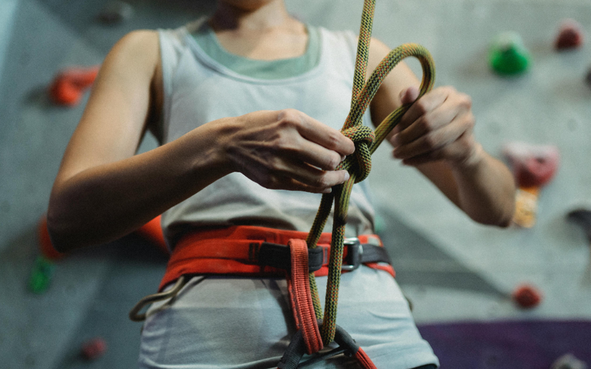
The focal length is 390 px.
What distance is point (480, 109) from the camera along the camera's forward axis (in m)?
1.13

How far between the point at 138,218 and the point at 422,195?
2.93 ft

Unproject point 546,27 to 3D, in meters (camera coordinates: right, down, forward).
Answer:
(0.76, -0.47, 1.17)

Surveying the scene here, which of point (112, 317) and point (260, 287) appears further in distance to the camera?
point (112, 317)

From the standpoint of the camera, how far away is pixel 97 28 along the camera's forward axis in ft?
3.74

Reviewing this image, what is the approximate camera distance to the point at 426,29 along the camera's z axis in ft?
3.83

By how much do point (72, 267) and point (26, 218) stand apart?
18 centimetres

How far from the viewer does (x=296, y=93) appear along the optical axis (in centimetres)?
53

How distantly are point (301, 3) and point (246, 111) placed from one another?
31.7 inches

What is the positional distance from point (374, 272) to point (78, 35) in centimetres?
112

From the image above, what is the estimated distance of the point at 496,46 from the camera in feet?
3.72

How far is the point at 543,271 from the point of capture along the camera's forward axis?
106 cm

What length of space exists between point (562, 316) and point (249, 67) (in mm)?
1048

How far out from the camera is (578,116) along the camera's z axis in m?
1.13

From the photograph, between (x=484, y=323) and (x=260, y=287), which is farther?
(x=484, y=323)

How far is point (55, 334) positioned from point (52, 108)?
2.02 feet

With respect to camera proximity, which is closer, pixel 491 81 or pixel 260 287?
pixel 260 287

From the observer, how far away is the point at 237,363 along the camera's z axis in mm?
393

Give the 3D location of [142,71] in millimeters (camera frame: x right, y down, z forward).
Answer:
(-209, -156, 532)

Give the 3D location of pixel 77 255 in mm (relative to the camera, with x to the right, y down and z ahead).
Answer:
(-582, 191, 1037)

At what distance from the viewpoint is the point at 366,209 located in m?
0.53
